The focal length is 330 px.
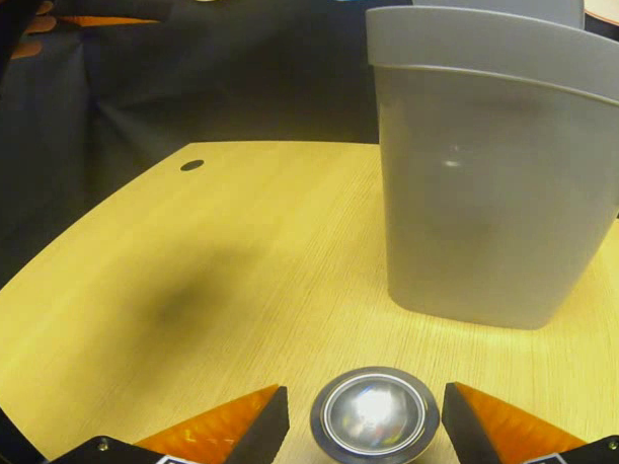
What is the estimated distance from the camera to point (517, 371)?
20.8 centimetres

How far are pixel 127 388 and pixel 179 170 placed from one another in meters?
0.512

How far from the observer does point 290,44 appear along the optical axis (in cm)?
52.2

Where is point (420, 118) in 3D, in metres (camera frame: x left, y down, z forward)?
(-0.058, -0.072, 0.161)

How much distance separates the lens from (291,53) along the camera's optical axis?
1.757 feet

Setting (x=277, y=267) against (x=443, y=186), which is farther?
(x=277, y=267)

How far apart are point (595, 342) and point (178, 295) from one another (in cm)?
44.6

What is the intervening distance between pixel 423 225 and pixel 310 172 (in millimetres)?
349

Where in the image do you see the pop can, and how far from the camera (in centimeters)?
(374, 419), 12.1 centimeters

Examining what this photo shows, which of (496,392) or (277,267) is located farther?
(277,267)

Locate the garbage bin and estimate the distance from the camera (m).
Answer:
(503, 177), 0.160 m

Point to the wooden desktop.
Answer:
(153, 289)

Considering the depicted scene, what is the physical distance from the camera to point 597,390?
0.164 metres

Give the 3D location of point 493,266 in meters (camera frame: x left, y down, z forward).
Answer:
(-0.131, 0.027, 0.205)

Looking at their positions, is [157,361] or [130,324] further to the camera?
[130,324]

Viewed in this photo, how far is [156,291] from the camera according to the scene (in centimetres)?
35.5

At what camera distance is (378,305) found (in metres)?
0.295

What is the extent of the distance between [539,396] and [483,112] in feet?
0.812

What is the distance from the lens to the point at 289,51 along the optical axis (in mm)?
533

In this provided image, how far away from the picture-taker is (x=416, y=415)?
11.9 centimetres
